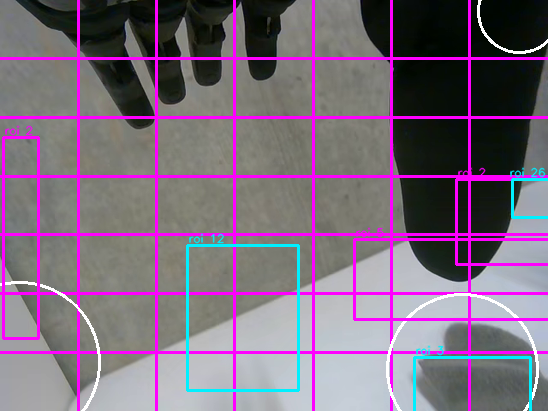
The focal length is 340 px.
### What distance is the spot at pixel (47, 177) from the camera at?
I'd estimate 60.7 centimetres.

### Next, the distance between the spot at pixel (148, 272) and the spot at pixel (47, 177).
I get 25.3 centimetres.

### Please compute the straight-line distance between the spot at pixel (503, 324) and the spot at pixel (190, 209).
The distance is about 55.6 centimetres.

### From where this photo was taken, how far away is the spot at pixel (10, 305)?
It's 58.6 centimetres away.

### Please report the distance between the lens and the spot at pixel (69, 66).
59.2 centimetres.

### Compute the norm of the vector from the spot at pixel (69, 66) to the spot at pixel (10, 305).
Best guess: 43.5 centimetres.

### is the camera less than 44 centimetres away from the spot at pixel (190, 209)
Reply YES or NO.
NO

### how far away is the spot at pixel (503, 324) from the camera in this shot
Estimated at 46.7 centimetres.

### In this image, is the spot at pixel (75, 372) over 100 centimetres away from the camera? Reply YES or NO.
NO

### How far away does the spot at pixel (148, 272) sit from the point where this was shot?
About 67.0 centimetres.

